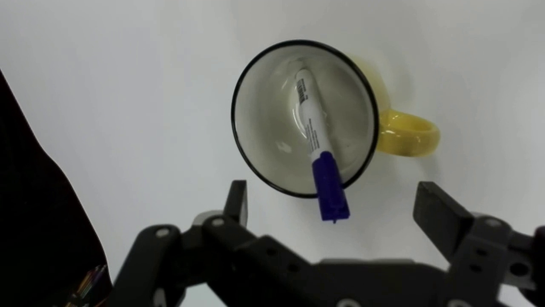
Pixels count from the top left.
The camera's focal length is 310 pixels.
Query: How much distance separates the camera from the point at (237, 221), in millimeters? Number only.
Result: 124
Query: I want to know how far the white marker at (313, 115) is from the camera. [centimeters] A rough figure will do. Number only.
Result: 22
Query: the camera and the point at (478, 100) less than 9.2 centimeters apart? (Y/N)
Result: N.
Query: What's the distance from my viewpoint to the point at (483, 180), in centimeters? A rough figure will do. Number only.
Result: 23
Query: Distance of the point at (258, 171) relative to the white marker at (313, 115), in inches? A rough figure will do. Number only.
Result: 2
